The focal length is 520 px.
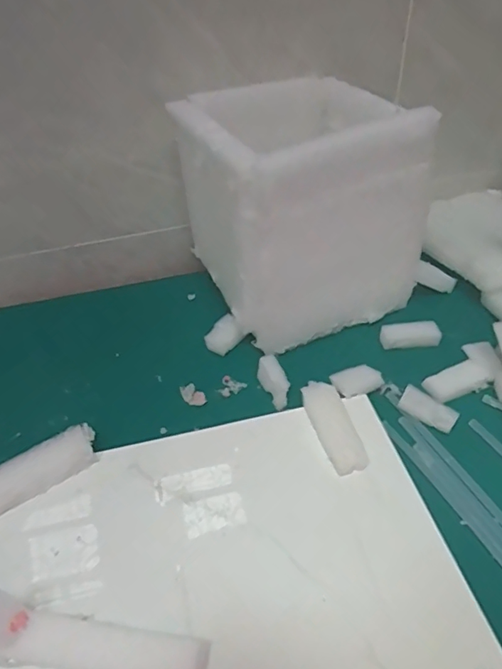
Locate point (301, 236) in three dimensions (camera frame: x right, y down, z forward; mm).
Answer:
(49, -96, 505)

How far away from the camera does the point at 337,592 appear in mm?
395

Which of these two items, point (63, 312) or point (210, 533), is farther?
point (63, 312)

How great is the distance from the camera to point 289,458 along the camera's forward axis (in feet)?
1.584

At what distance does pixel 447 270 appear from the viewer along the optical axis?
66.3 cm

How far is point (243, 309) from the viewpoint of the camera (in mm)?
566

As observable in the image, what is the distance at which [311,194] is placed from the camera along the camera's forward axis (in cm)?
47.7

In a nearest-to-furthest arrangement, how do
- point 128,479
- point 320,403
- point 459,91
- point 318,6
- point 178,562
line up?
point 178,562, point 128,479, point 320,403, point 318,6, point 459,91

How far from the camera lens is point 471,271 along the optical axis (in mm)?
616

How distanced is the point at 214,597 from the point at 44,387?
0.310m

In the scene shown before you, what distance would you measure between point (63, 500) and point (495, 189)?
2.449 ft

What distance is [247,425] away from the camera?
513 mm

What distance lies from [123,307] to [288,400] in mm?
266

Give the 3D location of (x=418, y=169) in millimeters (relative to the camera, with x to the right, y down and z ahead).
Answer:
(165, -163, 512)

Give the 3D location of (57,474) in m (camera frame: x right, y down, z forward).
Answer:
(-0.176, 0.128, 0.474)

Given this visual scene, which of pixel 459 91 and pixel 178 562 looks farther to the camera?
pixel 459 91

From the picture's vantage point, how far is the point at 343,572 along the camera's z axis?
1.335 ft

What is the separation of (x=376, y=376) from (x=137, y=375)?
26.5 centimetres

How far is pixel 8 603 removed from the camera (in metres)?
0.351

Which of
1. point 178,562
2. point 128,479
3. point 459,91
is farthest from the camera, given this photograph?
point 459,91

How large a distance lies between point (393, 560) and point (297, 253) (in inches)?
11.38

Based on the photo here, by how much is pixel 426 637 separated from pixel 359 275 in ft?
1.130

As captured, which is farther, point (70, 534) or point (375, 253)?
point (375, 253)
